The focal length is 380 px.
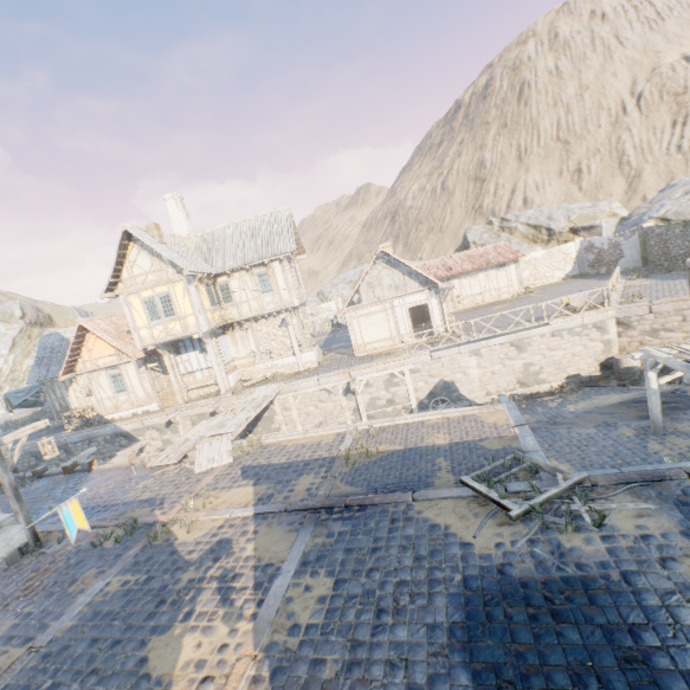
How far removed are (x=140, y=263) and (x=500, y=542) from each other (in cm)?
2033

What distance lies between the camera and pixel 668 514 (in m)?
5.81

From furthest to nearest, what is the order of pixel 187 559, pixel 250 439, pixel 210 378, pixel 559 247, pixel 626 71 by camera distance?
pixel 626 71
pixel 559 247
pixel 210 378
pixel 250 439
pixel 187 559

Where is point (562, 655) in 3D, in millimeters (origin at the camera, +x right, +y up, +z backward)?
(2414, -3451, -4209)

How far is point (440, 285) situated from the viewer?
21.7m

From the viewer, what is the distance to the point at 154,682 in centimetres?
501

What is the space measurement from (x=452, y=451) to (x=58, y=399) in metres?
28.1

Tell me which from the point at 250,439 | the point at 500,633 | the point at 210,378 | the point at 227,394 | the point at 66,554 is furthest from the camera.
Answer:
the point at 210,378

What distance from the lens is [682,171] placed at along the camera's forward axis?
45075 mm

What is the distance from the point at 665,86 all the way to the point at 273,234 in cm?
6527

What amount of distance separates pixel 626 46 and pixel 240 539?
9317 cm

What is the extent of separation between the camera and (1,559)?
9.37 metres

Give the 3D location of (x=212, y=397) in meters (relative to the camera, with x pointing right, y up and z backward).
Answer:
(-7.94, -3.12, -22.32)

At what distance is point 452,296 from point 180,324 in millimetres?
21352

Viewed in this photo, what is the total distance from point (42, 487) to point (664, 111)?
250 ft

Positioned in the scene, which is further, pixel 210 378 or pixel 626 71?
pixel 626 71

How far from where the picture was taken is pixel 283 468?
10602mm

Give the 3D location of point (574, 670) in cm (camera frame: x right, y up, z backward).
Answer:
(244, -347, -404)

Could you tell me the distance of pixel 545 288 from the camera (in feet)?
105

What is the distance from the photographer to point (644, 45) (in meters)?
64.2

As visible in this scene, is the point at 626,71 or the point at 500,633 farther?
the point at 626,71

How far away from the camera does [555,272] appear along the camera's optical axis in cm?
3402

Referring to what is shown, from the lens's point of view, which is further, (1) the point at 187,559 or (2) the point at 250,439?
(2) the point at 250,439
